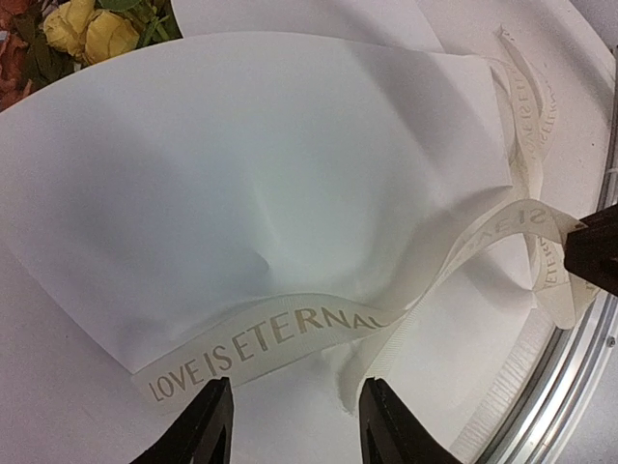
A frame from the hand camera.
Prompt: Is pixel (298, 443) in excess of 3 in from the lens? (yes/no)
Response: yes

Prompt: How long would a straight line from pixel (298, 443) to pixel (414, 160) be in inches? Just the number.
Response: 6.3

Prompt: Could you estimate how far pixel (414, 160) is from the camera in inches? Just the number.
Response: 5.6

Prompt: Tell me how far it is between pixel (98, 451) and pixel (222, 384). [inches] Just the number.
Response: 6.3

Prompt: Depth reading at pixel (222, 384) in inches? Just the number.
Response: 3.4

Prompt: Tell me the distance from the viewpoint to pixel (475, 22). [inches] Just the number.
Response: 9.4

Prompt: What's the camera's distance to pixel (321, 391) in inches? Just the number.
Response: 6.1

Prompt: how far away is pixel (463, 197) from the camera in this shot
[inches] Just the number.
Response: 6.1

